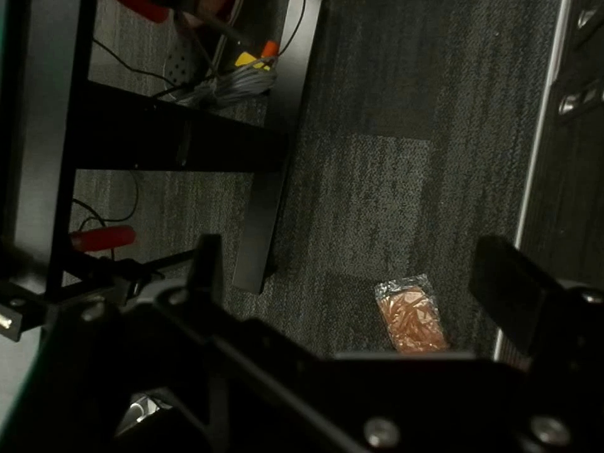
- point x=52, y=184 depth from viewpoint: 0.29 m.
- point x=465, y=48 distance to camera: 0.89 m.
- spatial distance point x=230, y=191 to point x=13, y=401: 0.75 m.
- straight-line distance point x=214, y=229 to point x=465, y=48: 0.64 m.
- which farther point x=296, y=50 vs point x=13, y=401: Point x=296, y=50.
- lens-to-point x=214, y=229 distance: 1.07 m.
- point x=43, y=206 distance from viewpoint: 0.30 m.
